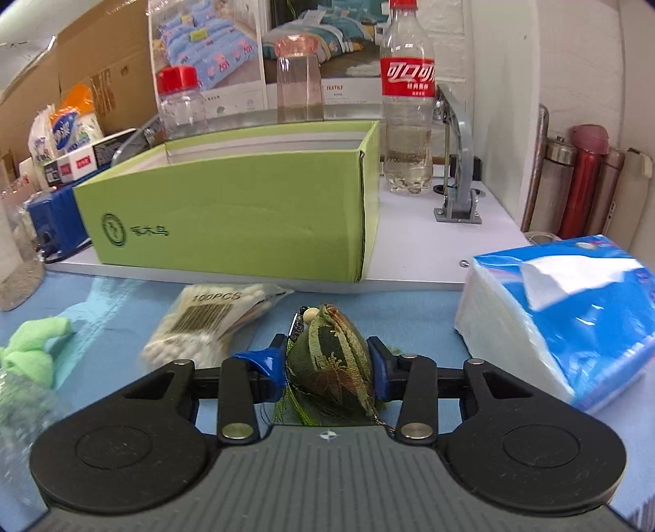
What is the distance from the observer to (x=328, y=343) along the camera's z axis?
113mm

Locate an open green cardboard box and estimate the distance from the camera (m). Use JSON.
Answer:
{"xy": [229, 229], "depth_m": 0.199}

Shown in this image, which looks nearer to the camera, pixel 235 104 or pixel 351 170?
pixel 351 170

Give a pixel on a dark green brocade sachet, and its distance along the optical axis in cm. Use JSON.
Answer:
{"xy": [334, 356], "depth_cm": 10.8}

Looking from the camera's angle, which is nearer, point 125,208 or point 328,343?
point 328,343

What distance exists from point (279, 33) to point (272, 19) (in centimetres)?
3.0

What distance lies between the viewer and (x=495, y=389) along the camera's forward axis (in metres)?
0.075

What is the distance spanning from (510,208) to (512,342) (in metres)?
0.240

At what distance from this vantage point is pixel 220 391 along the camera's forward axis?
71 mm

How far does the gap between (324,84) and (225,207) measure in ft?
1.056

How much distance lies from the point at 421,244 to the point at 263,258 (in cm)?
13.0

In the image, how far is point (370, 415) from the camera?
0.099 m

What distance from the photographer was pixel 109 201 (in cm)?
21.0

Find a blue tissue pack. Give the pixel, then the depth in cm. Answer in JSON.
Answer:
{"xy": [565, 311], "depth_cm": 10.1}

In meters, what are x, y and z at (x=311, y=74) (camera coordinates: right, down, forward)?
(-0.021, -0.223, 0.299)

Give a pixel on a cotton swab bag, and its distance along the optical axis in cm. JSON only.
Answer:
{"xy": [213, 323], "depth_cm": 15.8}

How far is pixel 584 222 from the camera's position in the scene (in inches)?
15.83

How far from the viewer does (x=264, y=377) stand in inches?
3.58

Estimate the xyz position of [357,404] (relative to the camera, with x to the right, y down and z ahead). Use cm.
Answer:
(0.9, 4.8, 10.0)

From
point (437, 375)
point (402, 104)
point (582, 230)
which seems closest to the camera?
point (437, 375)

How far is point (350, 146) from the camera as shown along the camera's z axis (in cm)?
29.8
